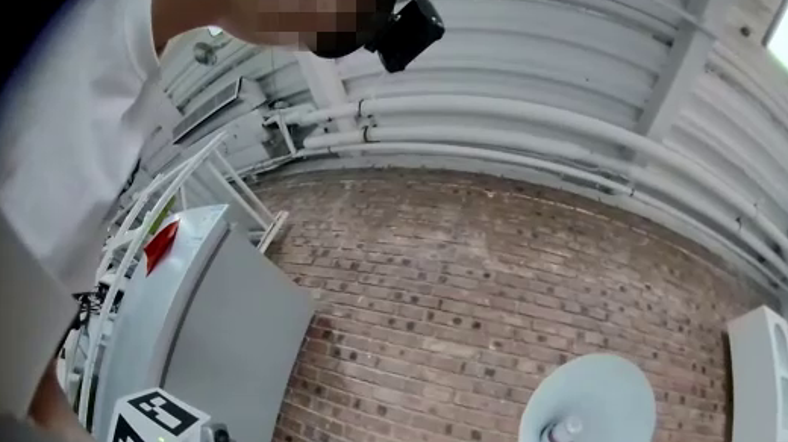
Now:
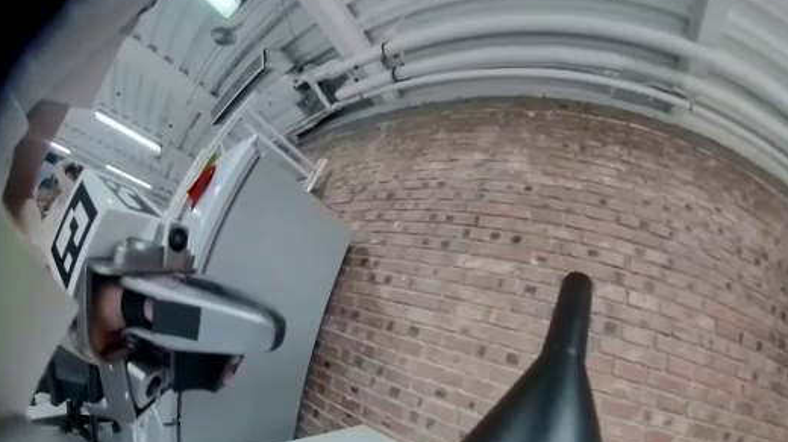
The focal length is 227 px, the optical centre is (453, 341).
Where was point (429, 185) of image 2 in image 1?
[394, 261]
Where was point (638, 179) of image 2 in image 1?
[581, 266]
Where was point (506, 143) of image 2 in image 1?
[467, 225]
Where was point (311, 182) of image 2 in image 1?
[270, 235]
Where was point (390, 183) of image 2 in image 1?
[353, 252]
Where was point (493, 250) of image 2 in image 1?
[455, 335]
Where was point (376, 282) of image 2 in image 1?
[341, 357]
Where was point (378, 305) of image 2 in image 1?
[343, 381]
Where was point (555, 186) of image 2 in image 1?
[510, 274]
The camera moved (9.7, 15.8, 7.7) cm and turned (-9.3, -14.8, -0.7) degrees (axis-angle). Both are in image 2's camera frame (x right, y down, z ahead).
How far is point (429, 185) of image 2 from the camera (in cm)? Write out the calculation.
Same point in image 1: (394, 261)
Lens distortion: too large to triangulate
Estimated depth ≈ 90.3 cm
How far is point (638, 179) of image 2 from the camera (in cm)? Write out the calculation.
Same point in image 1: (581, 266)
Lens distortion: too large to triangulate
Estimated depth ≈ 65.2 cm
